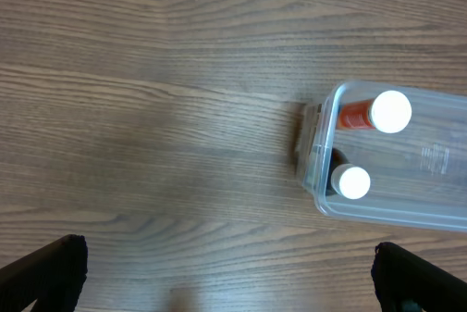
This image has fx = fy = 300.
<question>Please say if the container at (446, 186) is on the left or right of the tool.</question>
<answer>Right.</answer>
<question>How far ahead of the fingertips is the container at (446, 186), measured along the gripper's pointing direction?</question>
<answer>10.7 inches.</answer>
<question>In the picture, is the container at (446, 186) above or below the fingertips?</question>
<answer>Above.</answer>
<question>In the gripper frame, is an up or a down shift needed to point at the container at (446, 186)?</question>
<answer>Down.</answer>
